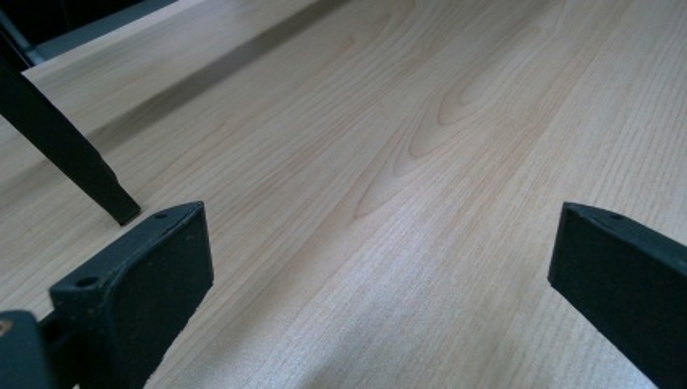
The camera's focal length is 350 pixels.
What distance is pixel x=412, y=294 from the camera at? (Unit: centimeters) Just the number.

12.7

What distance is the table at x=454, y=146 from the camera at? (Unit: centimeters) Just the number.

17.6

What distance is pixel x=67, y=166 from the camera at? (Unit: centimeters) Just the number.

14.9

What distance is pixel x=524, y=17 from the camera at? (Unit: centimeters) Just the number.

25.8

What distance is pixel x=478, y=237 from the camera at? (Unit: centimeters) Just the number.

13.8

